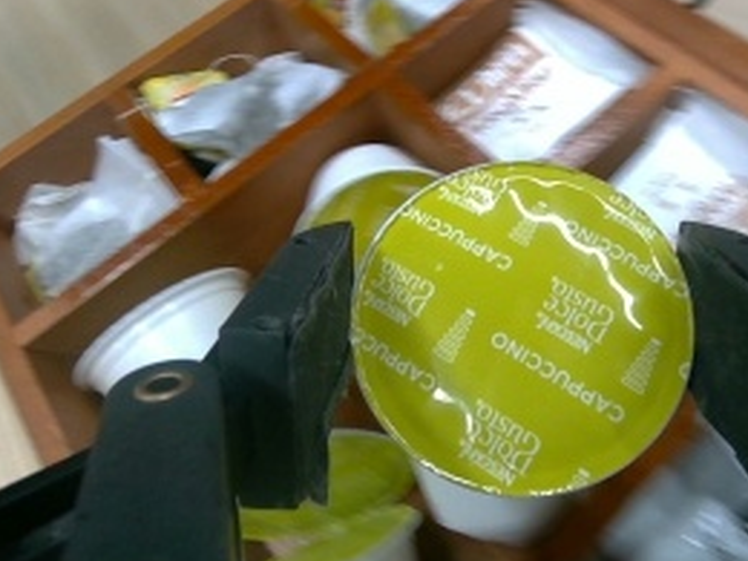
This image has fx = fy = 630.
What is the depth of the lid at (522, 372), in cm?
8.8
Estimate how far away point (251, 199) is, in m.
0.183
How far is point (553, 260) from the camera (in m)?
0.091
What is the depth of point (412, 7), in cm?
20.8
